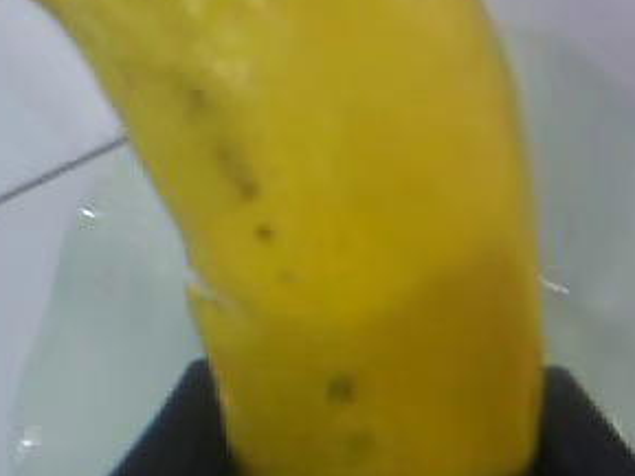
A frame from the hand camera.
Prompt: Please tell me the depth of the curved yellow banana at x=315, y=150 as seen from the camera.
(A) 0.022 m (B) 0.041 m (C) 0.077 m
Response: (C) 0.077 m

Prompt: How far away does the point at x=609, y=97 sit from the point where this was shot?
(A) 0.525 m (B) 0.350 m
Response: (B) 0.350 m

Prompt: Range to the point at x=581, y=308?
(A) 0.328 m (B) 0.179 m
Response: (A) 0.328 m

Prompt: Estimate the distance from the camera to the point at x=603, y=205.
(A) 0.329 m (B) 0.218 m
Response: (A) 0.329 m

